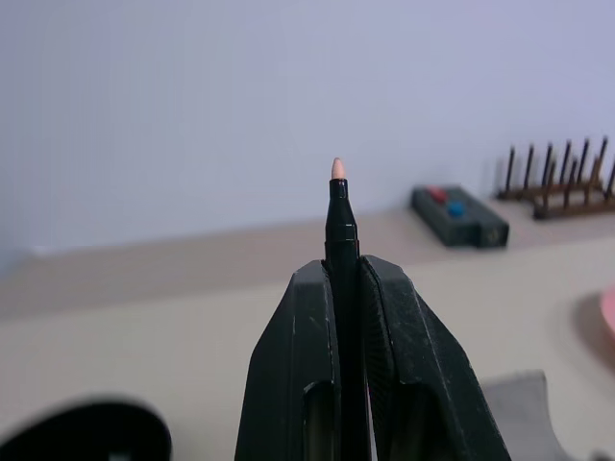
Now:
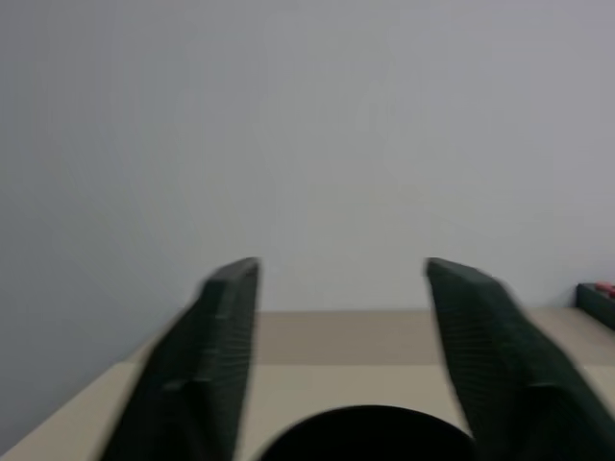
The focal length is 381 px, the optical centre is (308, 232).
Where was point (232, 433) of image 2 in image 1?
on the gripper
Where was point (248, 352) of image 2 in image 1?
on the gripper
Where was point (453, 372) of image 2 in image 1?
on the gripper
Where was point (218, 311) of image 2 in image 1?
on the gripper
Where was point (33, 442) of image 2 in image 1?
out of view
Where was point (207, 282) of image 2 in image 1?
on the gripper
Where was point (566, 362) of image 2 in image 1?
on the gripper
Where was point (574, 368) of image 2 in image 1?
on the gripper
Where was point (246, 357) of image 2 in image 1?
on the gripper
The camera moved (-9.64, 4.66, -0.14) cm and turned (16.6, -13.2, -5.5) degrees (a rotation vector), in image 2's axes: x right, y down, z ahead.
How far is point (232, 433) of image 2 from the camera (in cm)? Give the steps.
Match in image 1: it moves with the camera, so can't triangulate
Estimated depth ≈ 7.4 cm
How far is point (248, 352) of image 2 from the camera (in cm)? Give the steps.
Match in image 1: it moves with the camera, so can't triangulate
Estimated depth ≈ 8.1 cm
